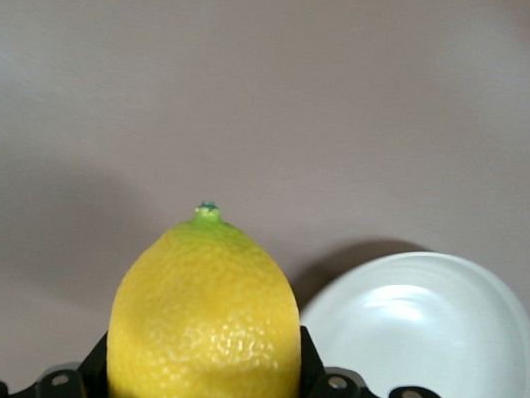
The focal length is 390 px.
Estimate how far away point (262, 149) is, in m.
0.256
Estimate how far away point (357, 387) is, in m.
0.111
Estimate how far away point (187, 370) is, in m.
0.098
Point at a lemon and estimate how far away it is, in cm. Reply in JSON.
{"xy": [203, 339], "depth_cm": 9.9}
